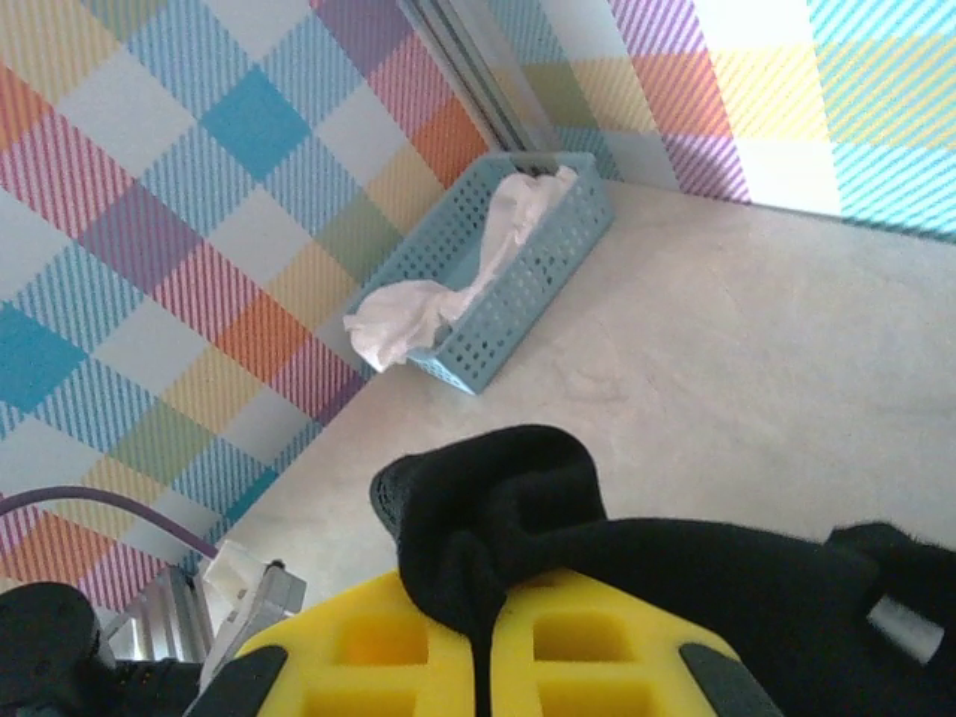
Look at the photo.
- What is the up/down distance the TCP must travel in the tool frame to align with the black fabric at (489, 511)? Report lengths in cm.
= 1.6 up
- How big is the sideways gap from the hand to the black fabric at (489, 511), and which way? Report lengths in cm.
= 0.1 to the right
